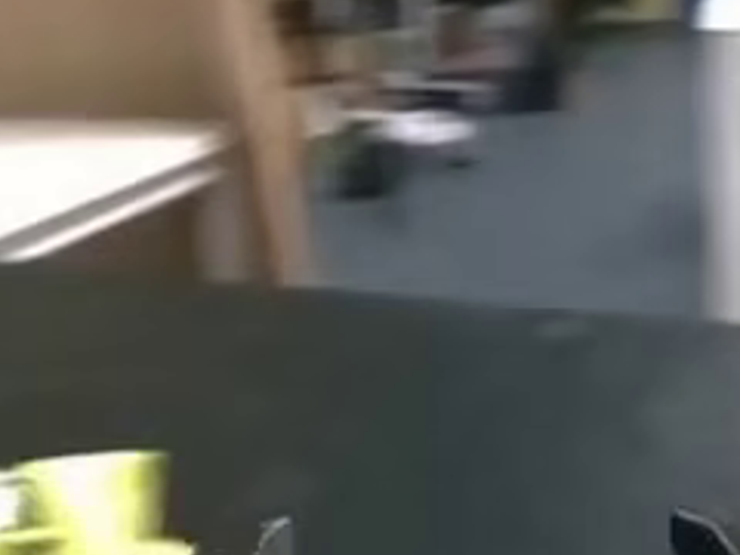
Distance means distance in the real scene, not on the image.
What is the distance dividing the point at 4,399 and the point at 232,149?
846 millimetres

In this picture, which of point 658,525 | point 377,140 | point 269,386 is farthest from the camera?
point 377,140

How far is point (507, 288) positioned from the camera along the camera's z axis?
9.586 feet

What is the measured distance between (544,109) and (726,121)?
408.1 cm

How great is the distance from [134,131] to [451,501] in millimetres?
1107

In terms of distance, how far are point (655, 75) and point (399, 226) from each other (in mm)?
2805

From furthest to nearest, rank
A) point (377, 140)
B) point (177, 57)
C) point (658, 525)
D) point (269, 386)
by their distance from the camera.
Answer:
point (377, 140) > point (177, 57) > point (269, 386) > point (658, 525)

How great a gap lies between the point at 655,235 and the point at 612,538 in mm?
2898

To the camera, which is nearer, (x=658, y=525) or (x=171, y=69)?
(x=658, y=525)

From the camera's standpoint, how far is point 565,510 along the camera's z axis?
442mm

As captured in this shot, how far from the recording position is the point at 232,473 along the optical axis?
50.5 centimetres

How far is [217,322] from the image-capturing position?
69.6cm

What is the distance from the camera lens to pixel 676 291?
9.040 feet

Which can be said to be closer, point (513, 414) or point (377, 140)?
point (513, 414)

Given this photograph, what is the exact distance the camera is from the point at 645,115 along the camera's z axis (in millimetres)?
4836

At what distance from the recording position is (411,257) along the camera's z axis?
127.98 inches

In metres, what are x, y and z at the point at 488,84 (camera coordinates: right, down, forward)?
(0.627, -1.003, 5.311)

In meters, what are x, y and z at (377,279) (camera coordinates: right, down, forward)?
(0.028, 0.006, 3.102)

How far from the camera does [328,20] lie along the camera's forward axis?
4590 mm

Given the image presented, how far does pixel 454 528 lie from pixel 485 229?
3039 mm

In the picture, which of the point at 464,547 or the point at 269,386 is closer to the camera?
the point at 464,547

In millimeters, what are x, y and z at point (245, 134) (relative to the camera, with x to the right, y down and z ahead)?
(-170, -197, 1426)

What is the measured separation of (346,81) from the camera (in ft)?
15.332
